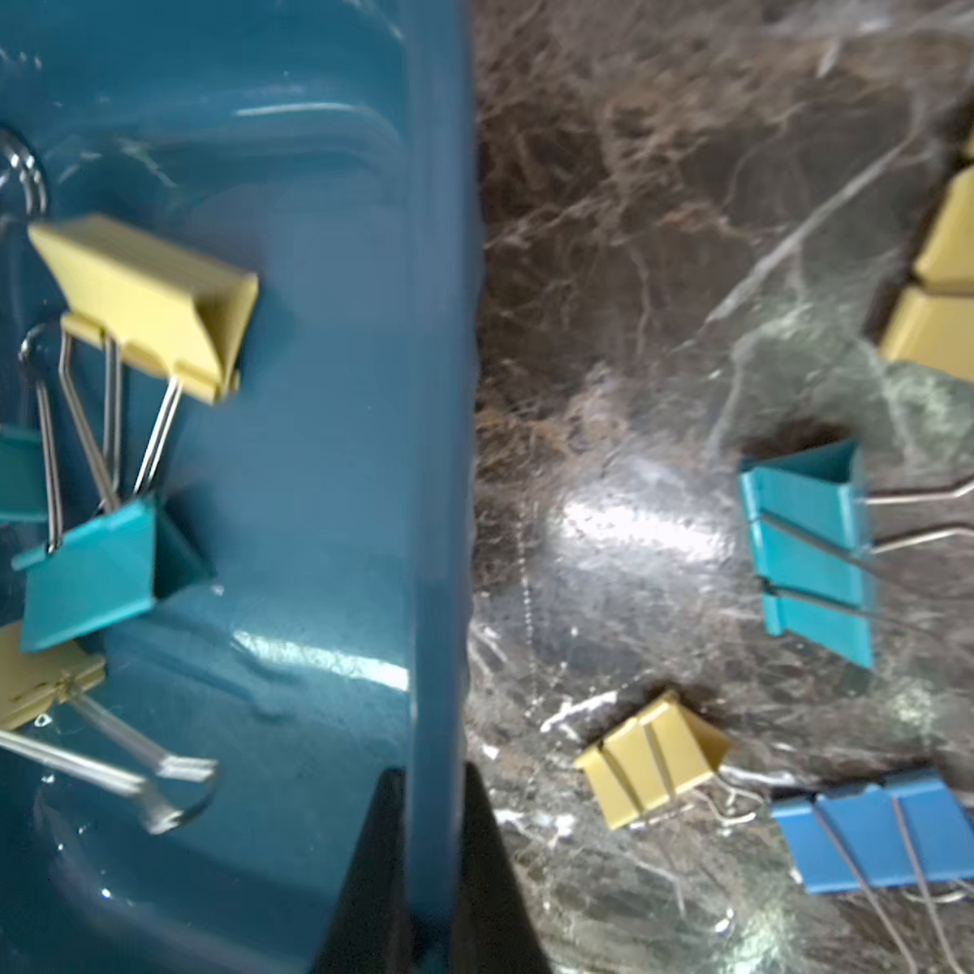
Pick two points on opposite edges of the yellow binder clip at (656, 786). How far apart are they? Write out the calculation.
Real span ≈ 5.2 cm
Edges: (604, 818), (730, 743)
Span in pixels = √((730 - 604)² + (818 - 743)²) = 147 px
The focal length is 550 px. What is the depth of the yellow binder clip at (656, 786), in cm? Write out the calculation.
Depth = focal length × real span / span in pixels = 550 × 5.2 / 147 = 19.5 cm
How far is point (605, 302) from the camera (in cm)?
14.0
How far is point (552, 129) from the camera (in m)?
0.128
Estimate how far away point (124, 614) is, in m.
0.144
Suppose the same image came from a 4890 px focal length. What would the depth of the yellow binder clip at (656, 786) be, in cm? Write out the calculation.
Depth = focal length × real span / span in pixels = 4890 × 5.2 / 147 = 173.0 cm
